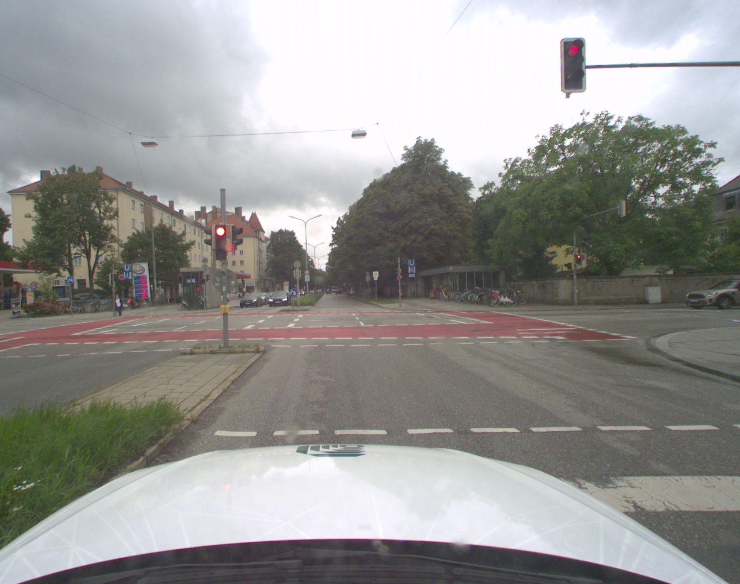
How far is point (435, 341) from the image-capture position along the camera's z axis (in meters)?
11.8

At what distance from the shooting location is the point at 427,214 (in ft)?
157

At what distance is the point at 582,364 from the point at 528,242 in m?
23.7

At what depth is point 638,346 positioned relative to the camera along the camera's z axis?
425 inches

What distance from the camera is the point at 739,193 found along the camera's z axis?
44.2 meters

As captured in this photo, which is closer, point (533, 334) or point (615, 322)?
point (533, 334)

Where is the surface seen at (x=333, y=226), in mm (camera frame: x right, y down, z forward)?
(-6951, -11626, 74243)

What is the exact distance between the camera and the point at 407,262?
4901 centimetres

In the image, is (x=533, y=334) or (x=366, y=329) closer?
(x=533, y=334)

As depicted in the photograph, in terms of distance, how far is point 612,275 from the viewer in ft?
102

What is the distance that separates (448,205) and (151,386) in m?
47.3

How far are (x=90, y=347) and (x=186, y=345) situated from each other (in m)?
3.27

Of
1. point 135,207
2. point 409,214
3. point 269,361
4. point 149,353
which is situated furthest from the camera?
point 135,207

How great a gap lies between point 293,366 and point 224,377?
5.24 ft

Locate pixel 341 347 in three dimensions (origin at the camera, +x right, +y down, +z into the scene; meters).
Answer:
(-0.78, 1.41, 10.58)

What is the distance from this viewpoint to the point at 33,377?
741 cm

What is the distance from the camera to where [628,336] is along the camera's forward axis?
12646 millimetres

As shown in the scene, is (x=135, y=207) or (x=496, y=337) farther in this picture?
(x=135, y=207)

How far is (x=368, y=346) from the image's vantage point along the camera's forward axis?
423 inches

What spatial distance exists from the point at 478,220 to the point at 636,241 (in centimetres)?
1559

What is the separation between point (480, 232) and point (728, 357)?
103ft

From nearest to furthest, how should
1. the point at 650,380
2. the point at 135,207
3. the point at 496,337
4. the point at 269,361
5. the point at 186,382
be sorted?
the point at 186,382
the point at 650,380
the point at 269,361
the point at 496,337
the point at 135,207

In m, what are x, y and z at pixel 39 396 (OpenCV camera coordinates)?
(-5.15, 1.61, 5.93)
